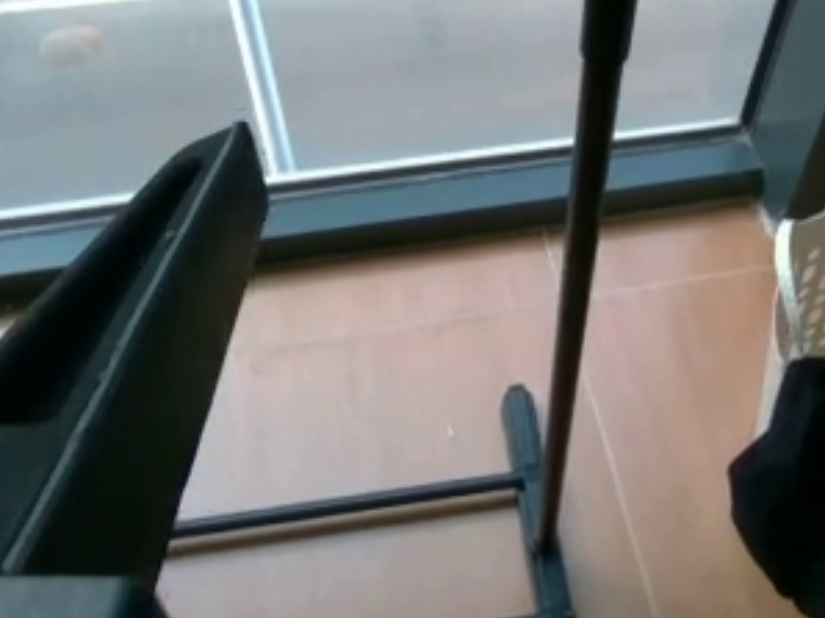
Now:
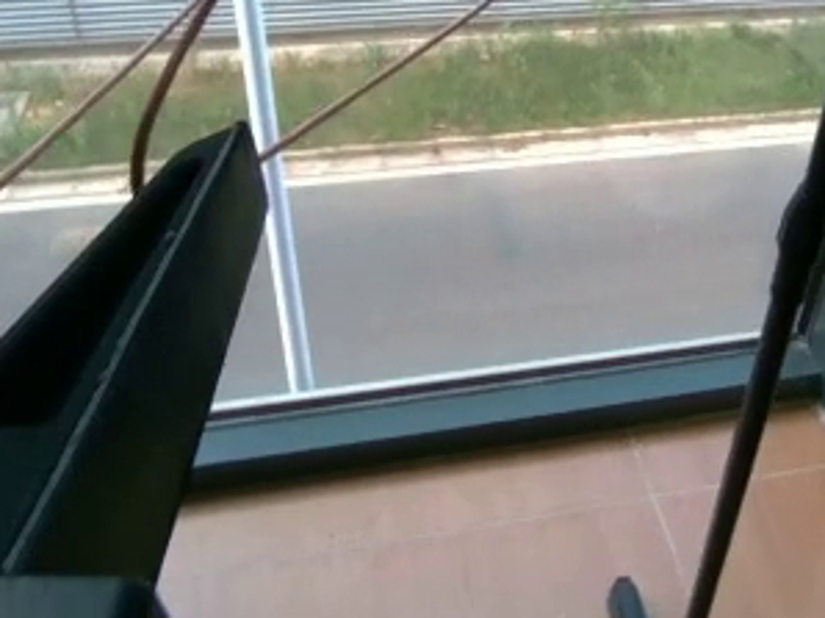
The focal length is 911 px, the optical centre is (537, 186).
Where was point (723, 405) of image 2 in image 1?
[650, 204]
